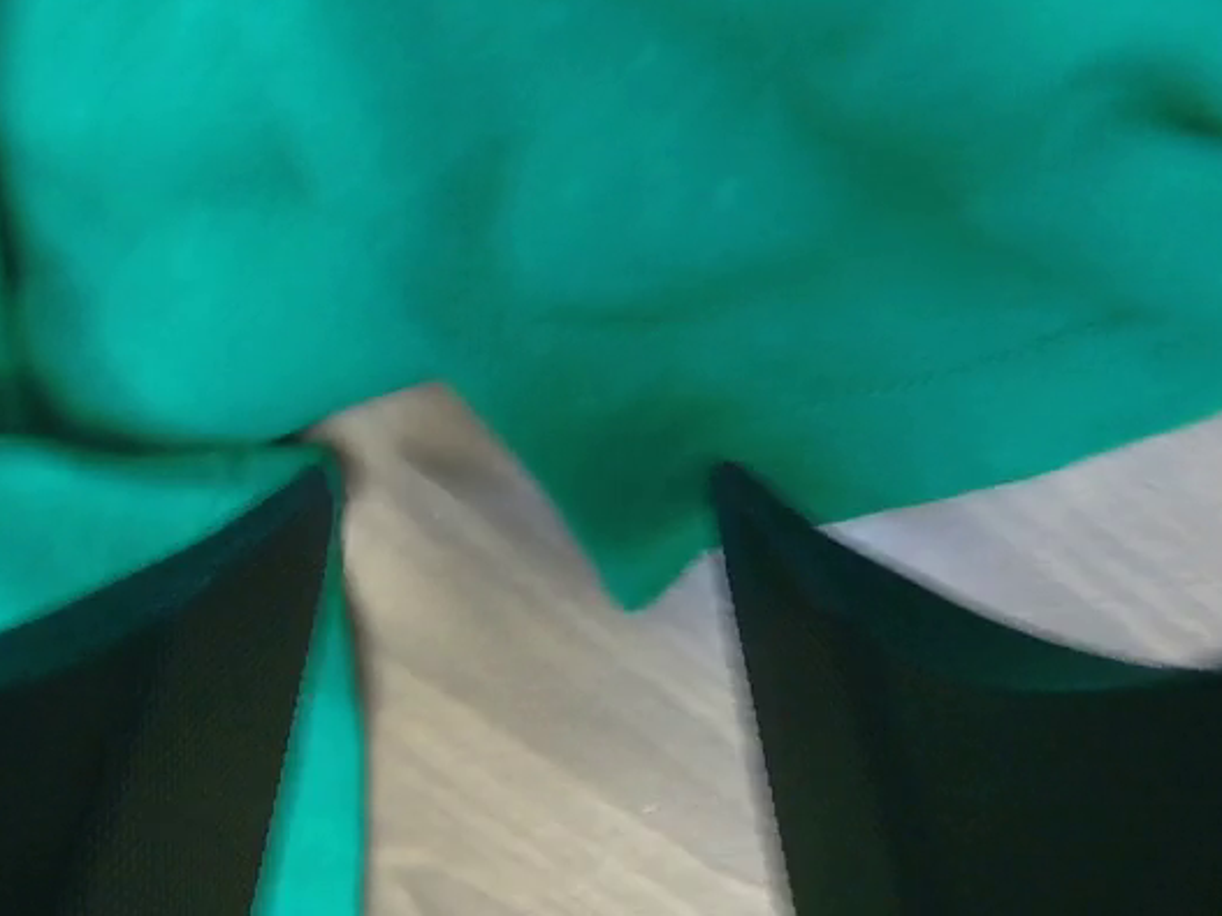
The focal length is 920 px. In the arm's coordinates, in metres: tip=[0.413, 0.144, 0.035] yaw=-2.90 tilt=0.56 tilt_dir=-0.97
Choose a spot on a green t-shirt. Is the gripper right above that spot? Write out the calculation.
Green t-shirt: pixel (253, 128)
Going straight down, the gripper lands at: (531, 468)
Offset right in the image: about -0.041 m
Offset up in the image: about 0.056 m
Image right, in the arm's axes = (cos(yaw), sin(yaw)) = (cos(-2.90), sin(-2.90)) = (-0.971, -0.239)
Image up, in the arm's axes = (-sin(yaw), cos(yaw)) = (0.239, -0.971)
Move = offset right * image right + offset up * image up = -0.041 * (-0.971, -0.239) + 0.056 * (0.239, -0.971) = (0.053, -0.045) m
Target = tip + move = (0.413, 0.144) + (0.053, -0.045) = (0.466, 0.099) m
Length of the move = sqrt(0.053^2 + (-0.045)^2) = 0.070 m
Lined up (within 0.02 m)? 0.070 >= 0.02, so no
